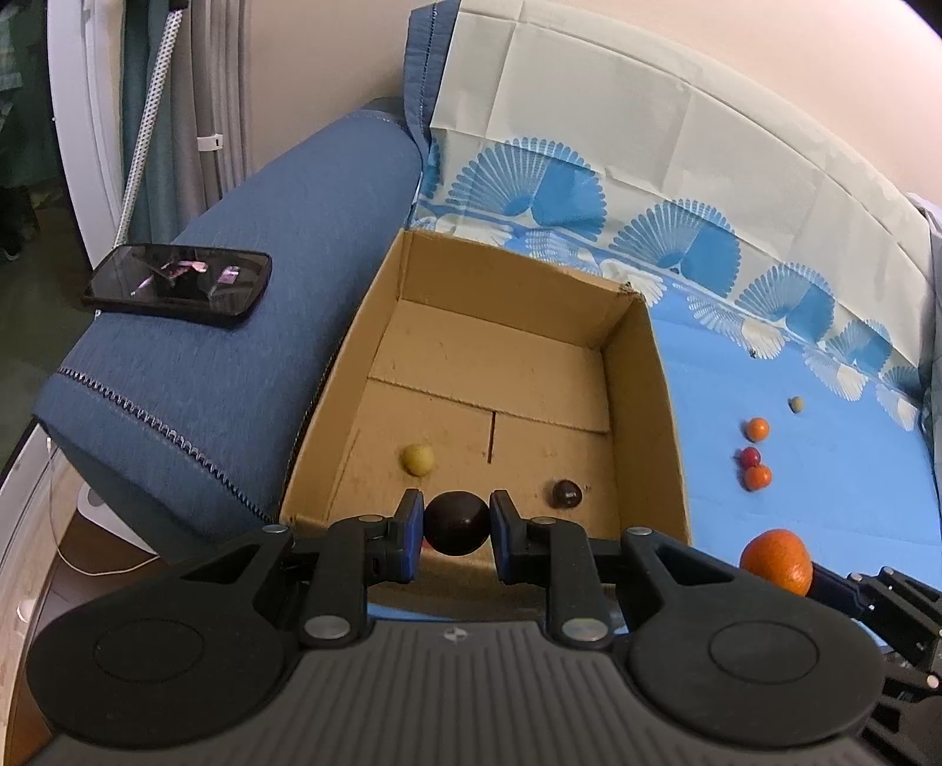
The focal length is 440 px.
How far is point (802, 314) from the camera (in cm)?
70.9
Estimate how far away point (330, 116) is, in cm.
80.5
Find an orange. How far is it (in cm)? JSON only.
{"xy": [776, 554], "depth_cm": 14.0}
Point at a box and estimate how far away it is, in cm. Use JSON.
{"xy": [528, 370], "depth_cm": 49.0}
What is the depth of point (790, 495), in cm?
47.6
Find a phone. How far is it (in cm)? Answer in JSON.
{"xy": [211, 286], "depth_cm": 27.8}
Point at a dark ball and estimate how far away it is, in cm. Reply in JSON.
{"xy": [456, 517], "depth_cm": 14.0}
